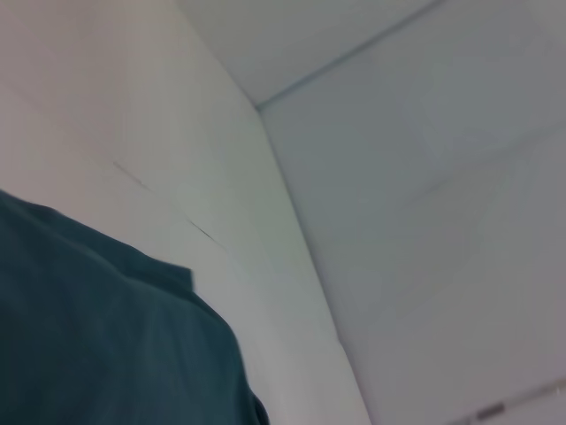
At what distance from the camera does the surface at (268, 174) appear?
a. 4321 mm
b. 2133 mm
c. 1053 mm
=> c.
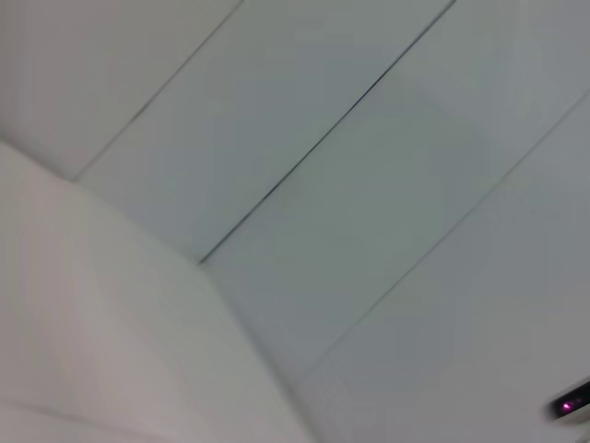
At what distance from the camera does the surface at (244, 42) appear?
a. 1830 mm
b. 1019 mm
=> b.
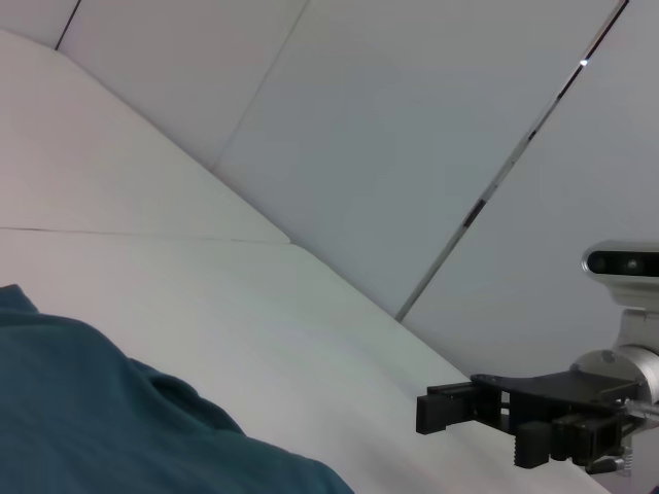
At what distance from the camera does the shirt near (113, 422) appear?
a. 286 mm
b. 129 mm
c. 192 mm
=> a.
